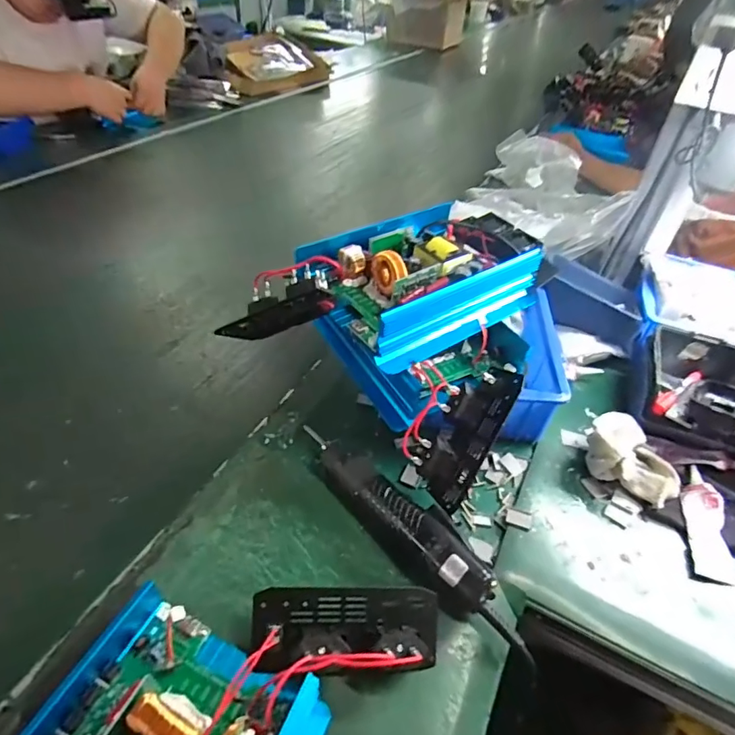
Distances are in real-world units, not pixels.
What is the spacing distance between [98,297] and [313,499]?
1.147m

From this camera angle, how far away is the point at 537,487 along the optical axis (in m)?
0.498

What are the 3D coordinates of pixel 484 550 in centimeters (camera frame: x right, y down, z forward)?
(10.9, 17.1, 44.6)

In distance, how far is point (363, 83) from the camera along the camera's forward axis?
2.233 m

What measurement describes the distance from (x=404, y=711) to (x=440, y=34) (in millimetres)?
2469

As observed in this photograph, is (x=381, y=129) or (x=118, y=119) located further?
(x=381, y=129)

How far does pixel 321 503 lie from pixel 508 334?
257 millimetres

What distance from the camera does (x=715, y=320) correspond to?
0.599 m

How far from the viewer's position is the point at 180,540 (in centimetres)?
42.7

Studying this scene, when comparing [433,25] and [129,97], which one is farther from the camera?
[433,25]

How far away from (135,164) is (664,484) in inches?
53.58

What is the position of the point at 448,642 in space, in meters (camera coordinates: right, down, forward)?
(0.065, 0.222, 0.385)

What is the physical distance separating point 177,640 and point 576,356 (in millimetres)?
556

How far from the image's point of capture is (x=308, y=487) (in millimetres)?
478

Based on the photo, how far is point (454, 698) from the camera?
14.01 inches

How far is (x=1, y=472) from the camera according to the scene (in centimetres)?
113.9

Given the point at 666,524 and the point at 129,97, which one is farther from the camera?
the point at 129,97

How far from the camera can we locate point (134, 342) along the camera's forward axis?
1.451 meters

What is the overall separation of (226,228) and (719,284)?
1.405 metres

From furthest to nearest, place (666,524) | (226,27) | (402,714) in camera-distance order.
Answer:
(226,27)
(666,524)
(402,714)

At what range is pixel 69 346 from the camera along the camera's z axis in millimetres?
1297

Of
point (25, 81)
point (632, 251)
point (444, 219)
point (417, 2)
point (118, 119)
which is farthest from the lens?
point (417, 2)

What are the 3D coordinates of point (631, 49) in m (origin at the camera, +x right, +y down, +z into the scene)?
(1.203, -1.449, 2.176)
